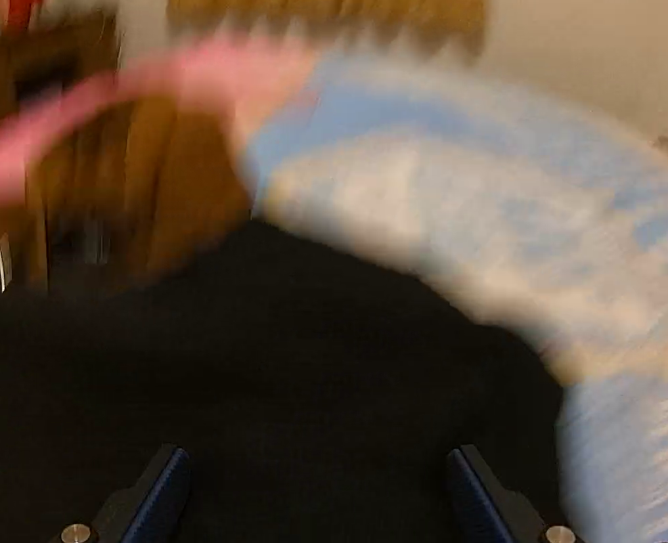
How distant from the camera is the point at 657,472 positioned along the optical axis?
0.442 ft

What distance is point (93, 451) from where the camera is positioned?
0.114 m

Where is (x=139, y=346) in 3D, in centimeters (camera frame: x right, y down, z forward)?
(-7.9, 2.9, 15.4)

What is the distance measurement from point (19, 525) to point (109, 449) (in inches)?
1.72

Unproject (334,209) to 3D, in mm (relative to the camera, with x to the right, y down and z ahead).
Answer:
(1, -43, 286)

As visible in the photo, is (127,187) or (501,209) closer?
(127,187)

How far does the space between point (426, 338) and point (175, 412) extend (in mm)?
110

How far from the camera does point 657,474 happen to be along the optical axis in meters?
0.134

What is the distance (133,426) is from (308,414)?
6.3 cm

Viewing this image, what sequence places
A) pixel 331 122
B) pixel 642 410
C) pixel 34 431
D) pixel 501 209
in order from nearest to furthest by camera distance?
1. pixel 34 431
2. pixel 642 410
3. pixel 501 209
4. pixel 331 122

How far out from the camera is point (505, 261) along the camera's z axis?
0.260 meters

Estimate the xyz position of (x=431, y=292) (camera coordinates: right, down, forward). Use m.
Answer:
(0.051, 0.010, 0.215)

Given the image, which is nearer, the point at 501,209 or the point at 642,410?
the point at 642,410

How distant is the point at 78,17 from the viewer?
55.49 inches

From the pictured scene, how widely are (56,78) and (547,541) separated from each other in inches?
85.39

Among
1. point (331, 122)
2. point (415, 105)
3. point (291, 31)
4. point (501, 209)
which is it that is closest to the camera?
point (501, 209)

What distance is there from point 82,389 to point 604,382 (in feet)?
0.802

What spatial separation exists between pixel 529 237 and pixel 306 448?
0.247m

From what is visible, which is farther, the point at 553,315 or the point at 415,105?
the point at 415,105

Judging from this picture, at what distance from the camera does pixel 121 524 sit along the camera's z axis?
6.7 cm

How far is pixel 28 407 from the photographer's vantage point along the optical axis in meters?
0.121

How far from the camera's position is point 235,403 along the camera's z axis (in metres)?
0.139

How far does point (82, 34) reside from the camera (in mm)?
1474
